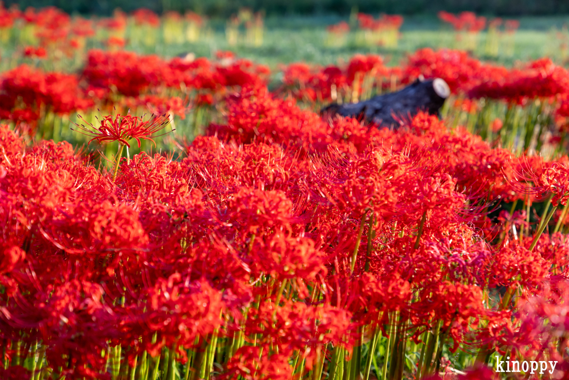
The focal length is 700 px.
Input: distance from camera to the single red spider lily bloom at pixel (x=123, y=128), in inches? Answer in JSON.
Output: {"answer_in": 48.5}
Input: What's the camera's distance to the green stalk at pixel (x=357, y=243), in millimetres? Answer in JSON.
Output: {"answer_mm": 1120}
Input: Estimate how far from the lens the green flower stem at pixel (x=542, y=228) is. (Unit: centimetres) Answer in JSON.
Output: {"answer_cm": 124.9}
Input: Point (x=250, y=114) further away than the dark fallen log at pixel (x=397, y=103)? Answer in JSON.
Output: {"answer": false}
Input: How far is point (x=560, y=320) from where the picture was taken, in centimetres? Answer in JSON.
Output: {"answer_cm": 94.5}
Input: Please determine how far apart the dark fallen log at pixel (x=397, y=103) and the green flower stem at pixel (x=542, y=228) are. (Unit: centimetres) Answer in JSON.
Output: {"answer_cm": 150.7}
